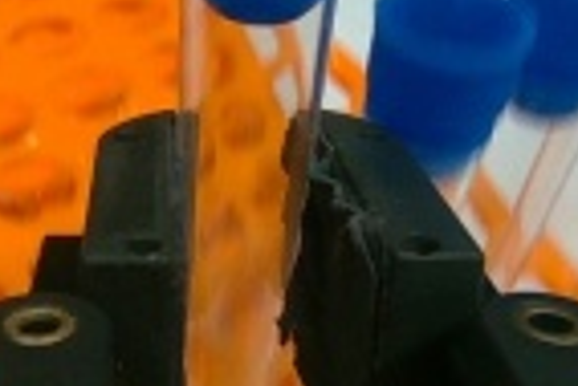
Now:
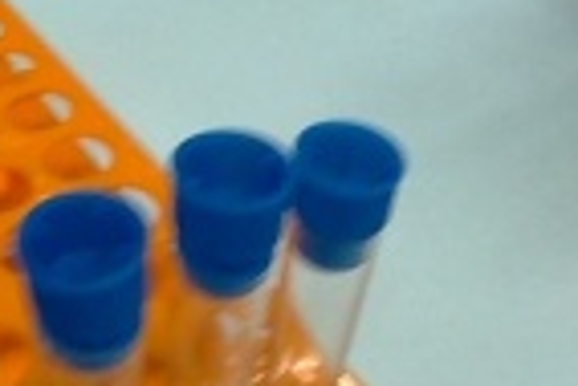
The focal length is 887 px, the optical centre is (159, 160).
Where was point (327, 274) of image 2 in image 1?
out of view
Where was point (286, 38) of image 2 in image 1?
out of view
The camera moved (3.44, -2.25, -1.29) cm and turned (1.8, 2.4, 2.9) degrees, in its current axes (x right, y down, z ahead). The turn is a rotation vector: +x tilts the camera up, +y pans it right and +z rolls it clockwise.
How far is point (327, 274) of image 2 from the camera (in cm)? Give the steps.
In image 1: out of view, so can't triangulate
Estimated depth ~ 13.7 cm
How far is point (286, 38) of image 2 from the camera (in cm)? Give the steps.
In image 1: out of view, so can't triangulate
Estimated depth ~ 35.7 cm
